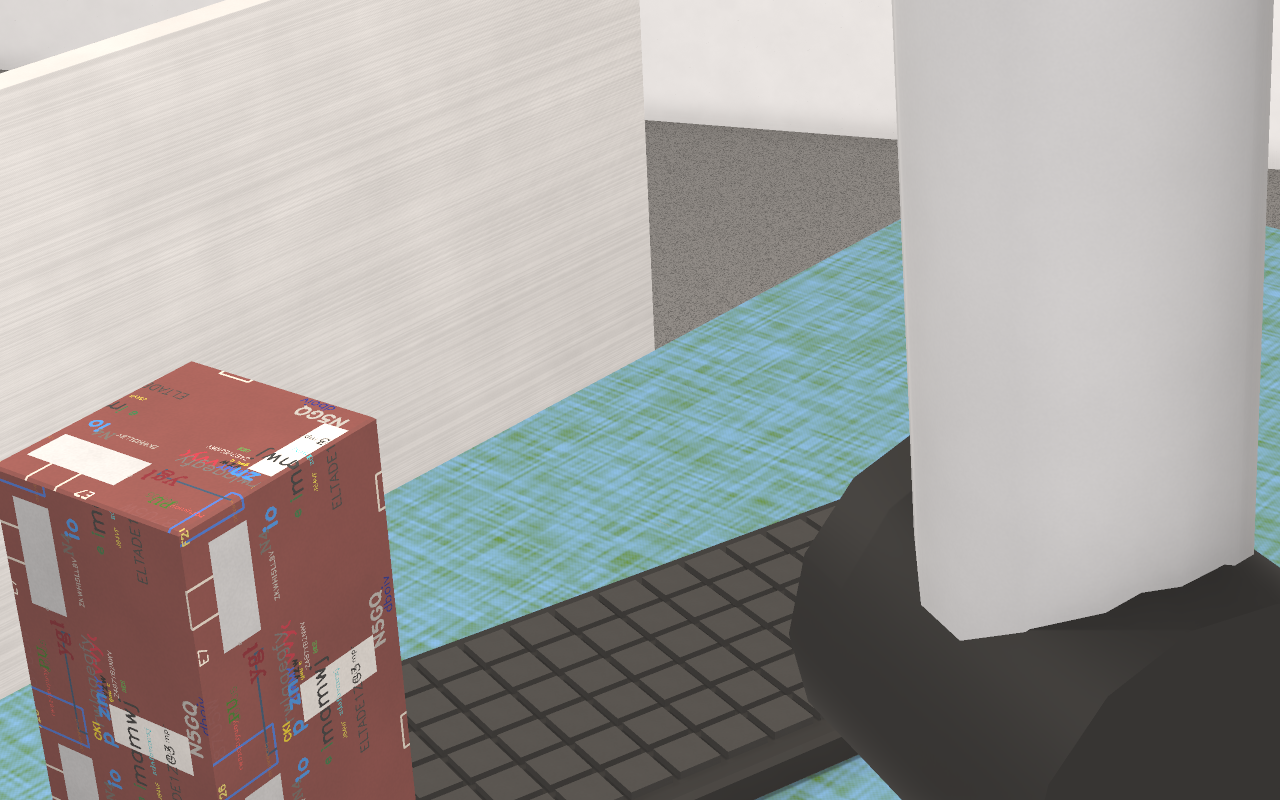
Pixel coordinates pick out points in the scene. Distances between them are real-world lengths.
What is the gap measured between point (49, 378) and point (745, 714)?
51.5cm

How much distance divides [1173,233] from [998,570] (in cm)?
9.1

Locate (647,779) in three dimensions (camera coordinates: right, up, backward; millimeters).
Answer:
(2, -123, -771)

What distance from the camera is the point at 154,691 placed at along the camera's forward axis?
1.993ft

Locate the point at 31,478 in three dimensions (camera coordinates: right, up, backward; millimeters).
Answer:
(-155, -20, -604)

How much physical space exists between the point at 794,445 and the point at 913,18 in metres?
0.526

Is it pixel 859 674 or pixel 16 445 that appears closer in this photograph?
pixel 859 674

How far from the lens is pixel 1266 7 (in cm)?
49.2

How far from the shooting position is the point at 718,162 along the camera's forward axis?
9.791 ft

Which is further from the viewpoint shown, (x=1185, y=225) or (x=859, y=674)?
(x=859, y=674)

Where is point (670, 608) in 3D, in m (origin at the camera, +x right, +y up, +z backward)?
(0.011, -0.076, -0.865)

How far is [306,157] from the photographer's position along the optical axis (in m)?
1.276

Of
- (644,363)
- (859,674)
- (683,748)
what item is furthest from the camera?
(644,363)

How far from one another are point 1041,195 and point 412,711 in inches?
15.40

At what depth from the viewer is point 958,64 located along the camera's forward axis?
48.5cm

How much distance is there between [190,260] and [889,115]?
189.0 centimetres

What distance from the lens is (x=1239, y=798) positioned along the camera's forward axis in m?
0.545

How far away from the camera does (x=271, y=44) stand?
1236 mm

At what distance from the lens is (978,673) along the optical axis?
54.6 centimetres

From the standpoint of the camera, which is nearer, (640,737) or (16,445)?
(640,737)

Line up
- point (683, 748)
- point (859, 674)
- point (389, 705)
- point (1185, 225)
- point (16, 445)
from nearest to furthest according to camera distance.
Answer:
point (1185, 225)
point (859, 674)
point (389, 705)
point (683, 748)
point (16, 445)

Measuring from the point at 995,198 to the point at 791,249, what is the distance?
223.9 centimetres

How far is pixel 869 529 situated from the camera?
0.594m
